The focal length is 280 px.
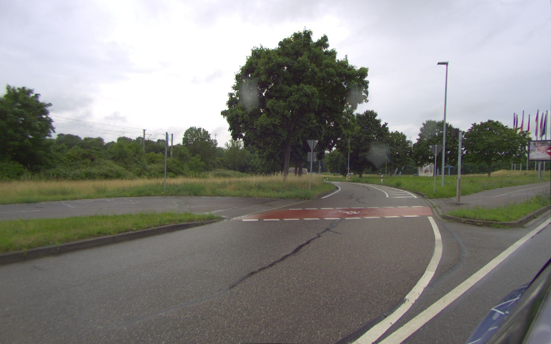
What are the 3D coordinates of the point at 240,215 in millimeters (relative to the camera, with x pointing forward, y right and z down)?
(9928, -1101, 1579)

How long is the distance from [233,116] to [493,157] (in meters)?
69.1

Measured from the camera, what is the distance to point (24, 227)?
6.23m

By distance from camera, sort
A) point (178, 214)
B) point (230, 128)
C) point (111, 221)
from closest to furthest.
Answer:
1. point (111, 221)
2. point (178, 214)
3. point (230, 128)

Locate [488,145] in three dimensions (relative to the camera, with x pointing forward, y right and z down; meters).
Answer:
(60.12, 45.80, -4.69)

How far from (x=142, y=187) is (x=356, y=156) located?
175 ft

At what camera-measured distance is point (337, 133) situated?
1231 inches

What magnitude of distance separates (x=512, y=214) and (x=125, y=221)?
10.8 metres

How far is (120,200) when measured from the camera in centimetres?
1168

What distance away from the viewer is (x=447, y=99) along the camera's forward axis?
19380 millimetres

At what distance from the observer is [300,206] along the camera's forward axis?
42.2 feet

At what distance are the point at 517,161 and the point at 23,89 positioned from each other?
92.2 m

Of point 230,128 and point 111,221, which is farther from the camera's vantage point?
point 230,128

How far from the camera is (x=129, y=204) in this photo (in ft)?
35.8

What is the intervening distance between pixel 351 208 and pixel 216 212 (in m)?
5.48

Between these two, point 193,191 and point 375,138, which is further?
point 375,138

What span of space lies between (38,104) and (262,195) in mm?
38192

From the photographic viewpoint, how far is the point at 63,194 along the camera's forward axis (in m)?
13.2

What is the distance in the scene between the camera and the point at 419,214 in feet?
32.2

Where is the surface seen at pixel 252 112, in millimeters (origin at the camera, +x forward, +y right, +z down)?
(18611, -1291, -3530)

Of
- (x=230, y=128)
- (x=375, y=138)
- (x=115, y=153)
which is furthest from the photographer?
(x=375, y=138)

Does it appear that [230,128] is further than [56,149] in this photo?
No

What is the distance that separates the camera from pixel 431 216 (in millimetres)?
9163
